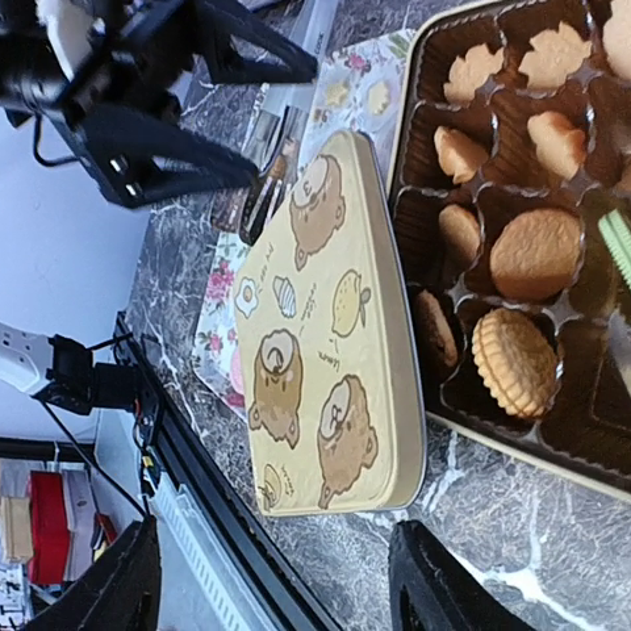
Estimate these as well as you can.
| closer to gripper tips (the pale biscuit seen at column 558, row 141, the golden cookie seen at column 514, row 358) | the golden cookie |
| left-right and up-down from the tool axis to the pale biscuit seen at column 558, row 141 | 4.1 inches right / 3.4 inches up |
